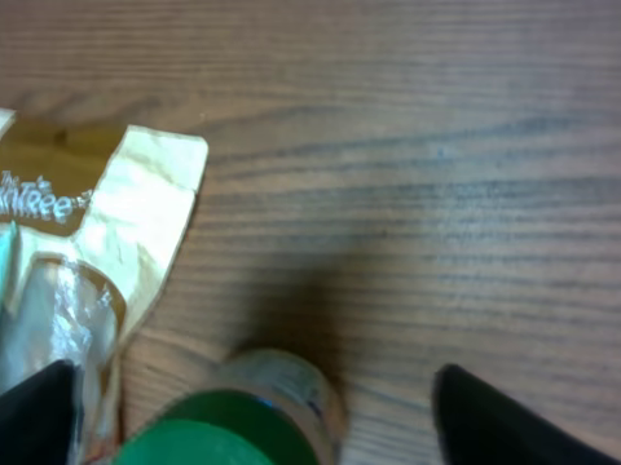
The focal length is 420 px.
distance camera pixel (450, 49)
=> About 18.6cm.
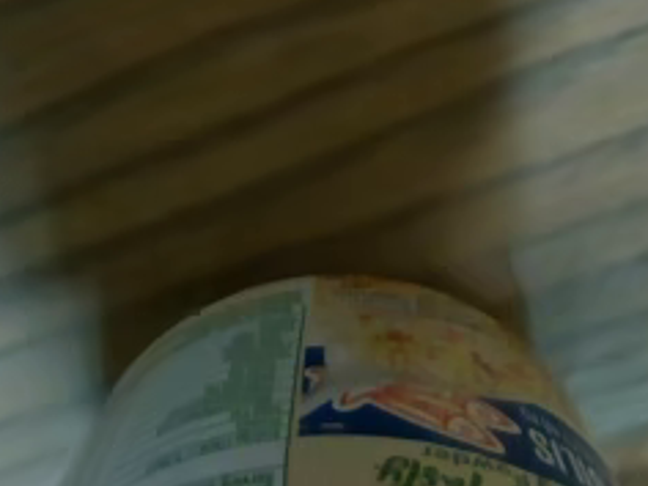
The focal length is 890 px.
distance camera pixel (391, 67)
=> About 10.6cm.
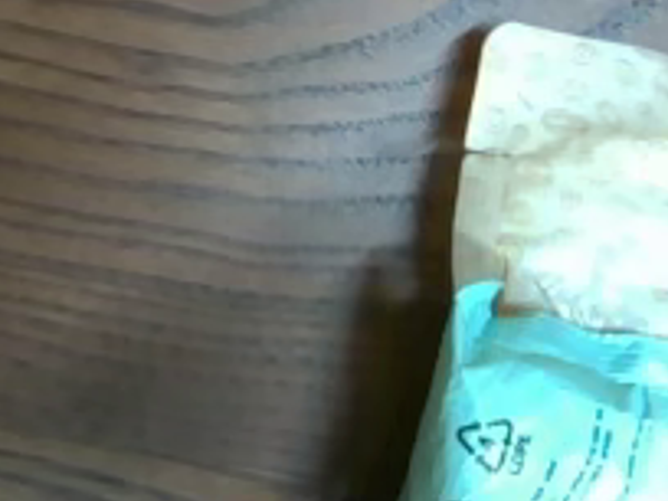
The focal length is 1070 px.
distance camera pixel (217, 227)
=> About 23.2cm.
